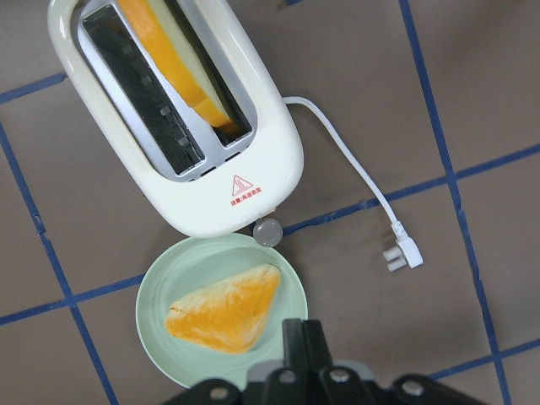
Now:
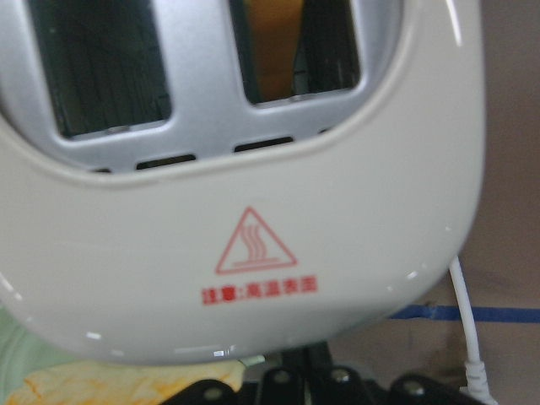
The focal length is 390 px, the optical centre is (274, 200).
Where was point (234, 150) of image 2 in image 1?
[225, 161]
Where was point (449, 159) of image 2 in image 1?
[284, 141]
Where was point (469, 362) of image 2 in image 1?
[392, 223]
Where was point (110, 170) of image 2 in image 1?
[194, 179]
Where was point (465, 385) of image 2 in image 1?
[395, 236]
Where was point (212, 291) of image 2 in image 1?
[233, 201]
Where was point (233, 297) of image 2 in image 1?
[239, 201]
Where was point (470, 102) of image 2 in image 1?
[284, 124]
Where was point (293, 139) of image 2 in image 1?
[240, 152]
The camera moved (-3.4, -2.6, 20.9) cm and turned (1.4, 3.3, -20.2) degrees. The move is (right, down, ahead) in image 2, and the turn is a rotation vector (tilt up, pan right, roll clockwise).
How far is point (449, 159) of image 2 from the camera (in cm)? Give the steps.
Match in image 1: (284, 141)
Lens distortion: small
Corrected for the turn = (284, 141) rotated by (-1.4, -3.3, 20.2) degrees = (280, 154)
Disparity in x = 280 - 449 = -169 px
Pixels from centre = 280 - 274 = 6 px
Depth = (focal length * move right - pixels from centre * move ahead) / disparity = (390 * (-3.4) - 6 * 20.9) / (-169) = (-1326 - 125.4) / (-169) = -1451.4 / (-169) = 8.6 cm
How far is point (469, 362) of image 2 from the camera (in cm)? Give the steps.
Match in image 1: (392, 223)
Lens distortion: small
Corrected for the turn = (392, 223) rotated by (-1.4, -3.3, 20.2) degrees = (352, 267)
Disparity in x = 352 - 469 = -117 px
Pixels from centre = 352 - 274 = 78 px
Depth = (focal length * move right - pixels from centre * move ahead) / disparity = (390 * (-3.4) - 78 * 20.9) / (-117) = (-1326 - 1630.2) / (-117) = -2956.2 / (-117) = 25.3 cm
